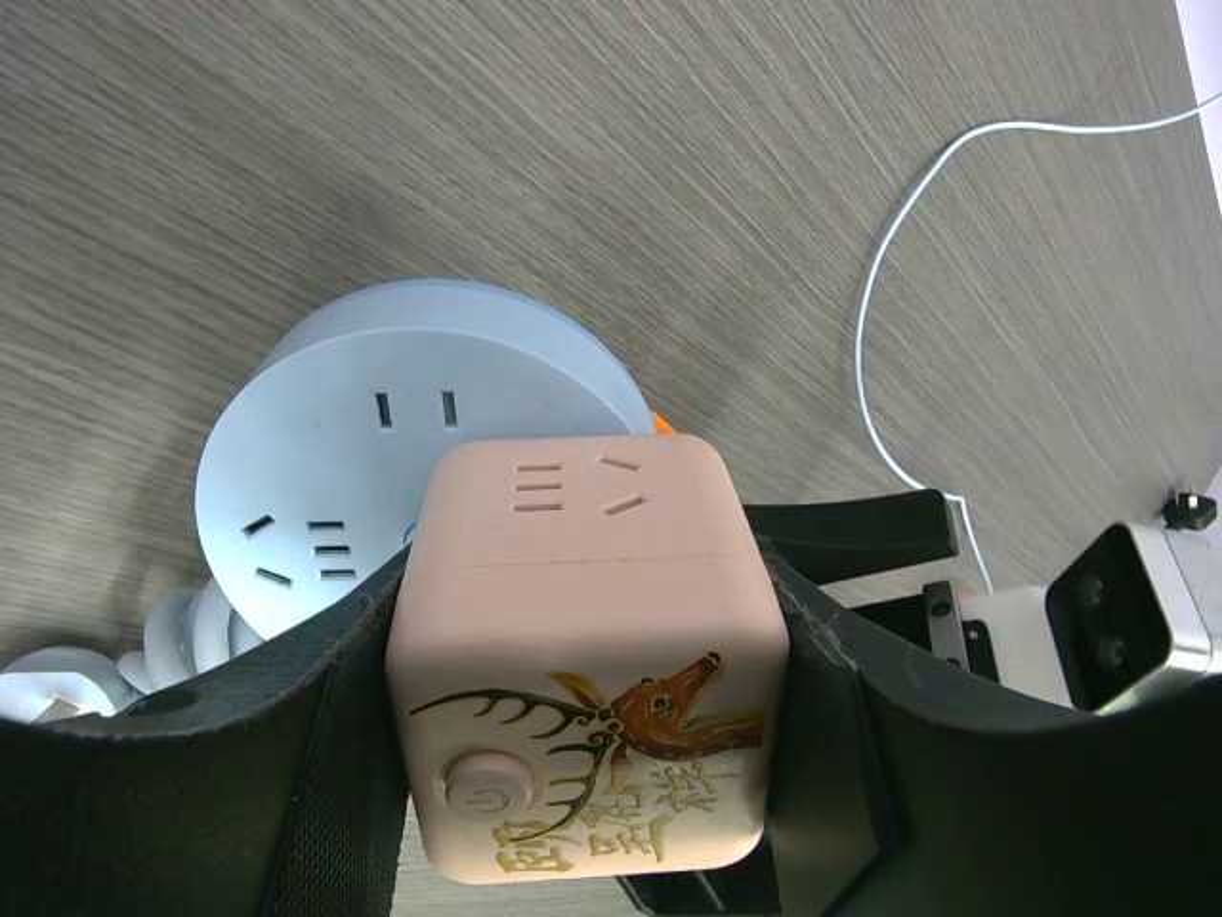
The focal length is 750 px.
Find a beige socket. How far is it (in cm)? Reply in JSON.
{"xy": [587, 650], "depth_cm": 10.0}
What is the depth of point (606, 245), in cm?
26.6
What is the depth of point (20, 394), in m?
0.184
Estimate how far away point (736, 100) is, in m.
0.278
